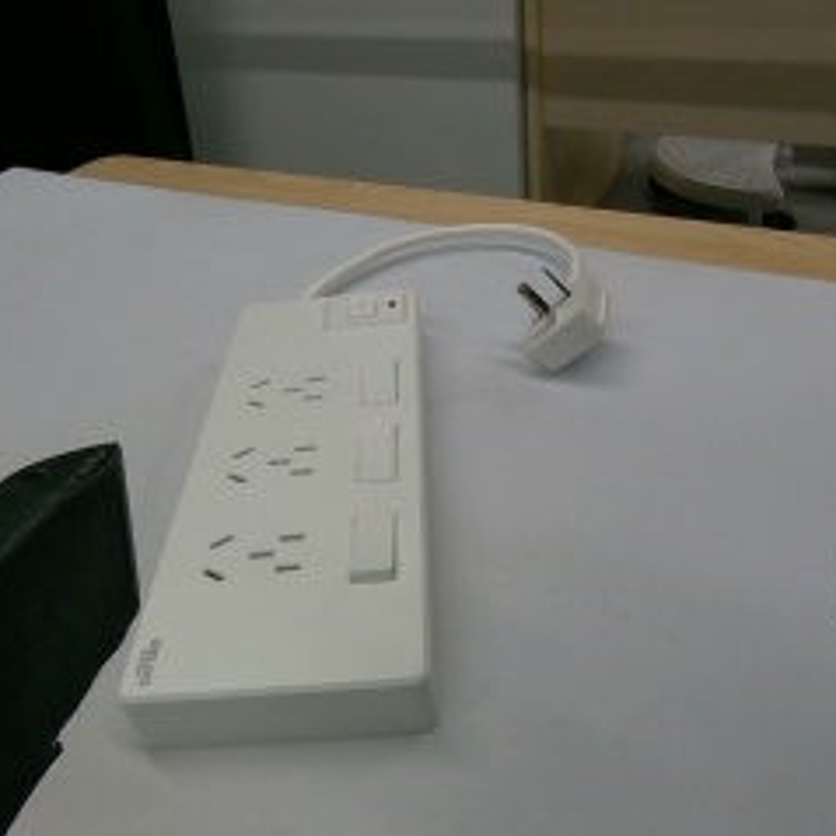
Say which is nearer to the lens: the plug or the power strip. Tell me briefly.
It looks like the power strip is nearer.

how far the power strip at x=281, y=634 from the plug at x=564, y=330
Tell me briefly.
It's about 177 millimetres.

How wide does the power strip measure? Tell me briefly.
The power strip: about 84 millimetres.

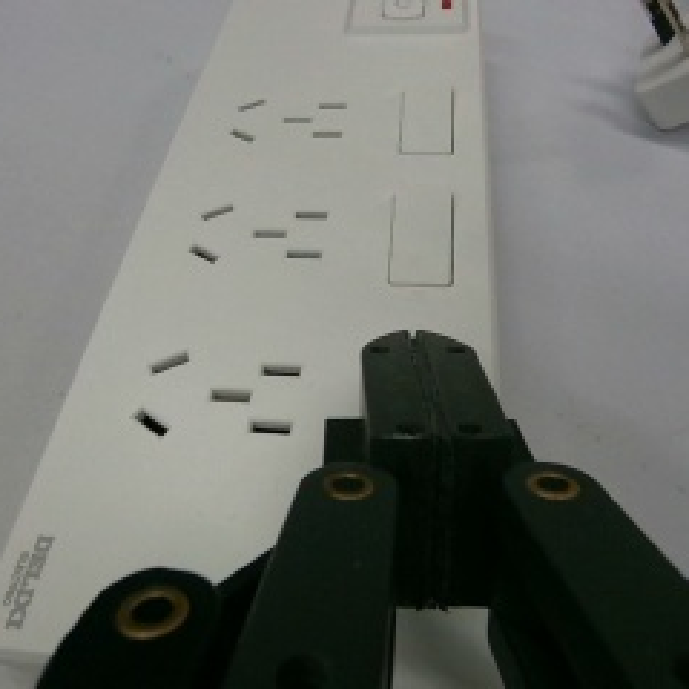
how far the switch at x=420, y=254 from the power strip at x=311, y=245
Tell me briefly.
It's about 25 millimetres.

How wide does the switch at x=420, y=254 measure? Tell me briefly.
The switch at x=420, y=254: about 14 millimetres.

